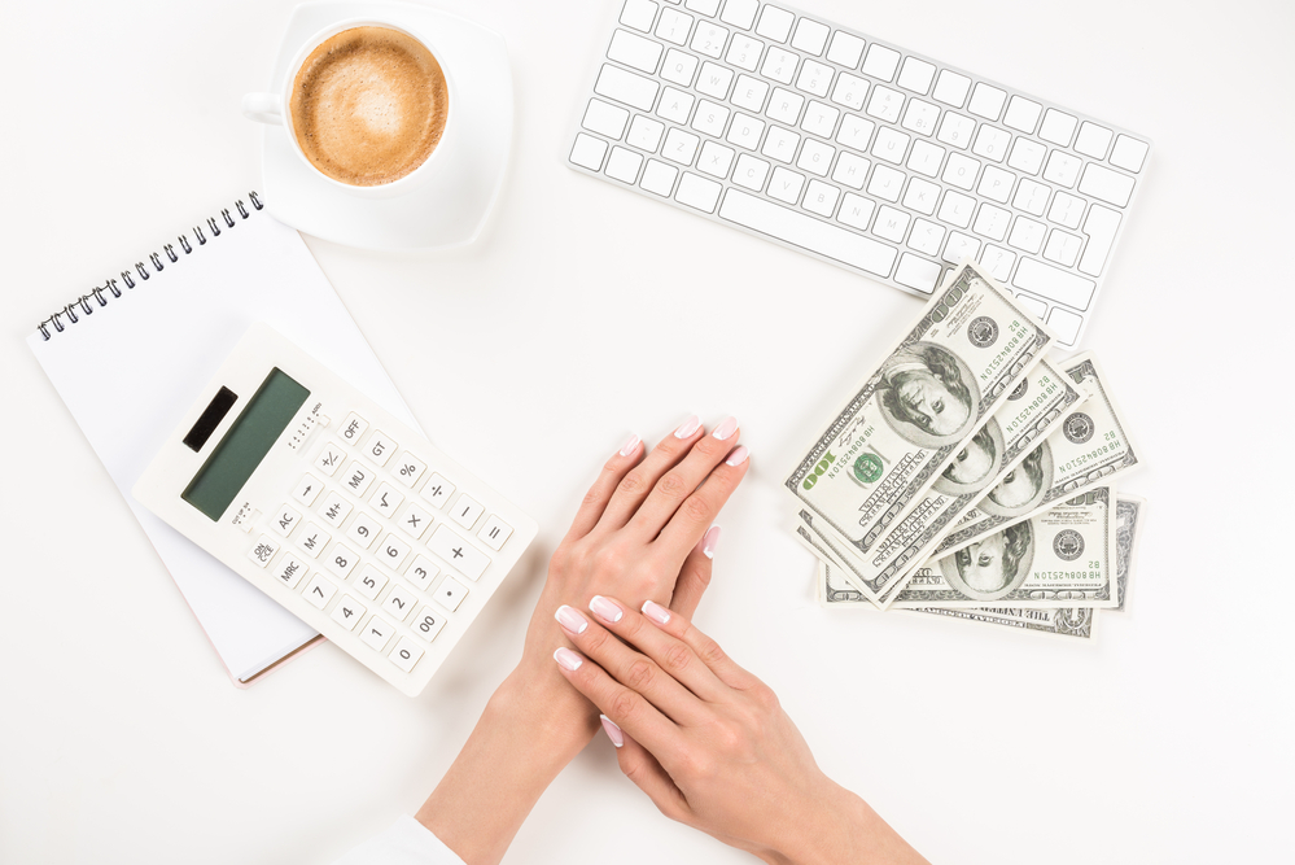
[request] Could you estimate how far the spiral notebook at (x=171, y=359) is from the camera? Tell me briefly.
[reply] 0.477 metres or so.
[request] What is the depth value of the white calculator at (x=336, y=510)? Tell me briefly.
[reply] I'd estimate 0.469 metres.
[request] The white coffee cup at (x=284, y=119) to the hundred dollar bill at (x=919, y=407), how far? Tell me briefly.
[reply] It comes to 0.346 metres.
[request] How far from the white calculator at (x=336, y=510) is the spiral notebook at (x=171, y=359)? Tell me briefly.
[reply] About 0.120 metres.
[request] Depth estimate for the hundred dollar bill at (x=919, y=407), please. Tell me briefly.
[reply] Depth: 0.477 metres.
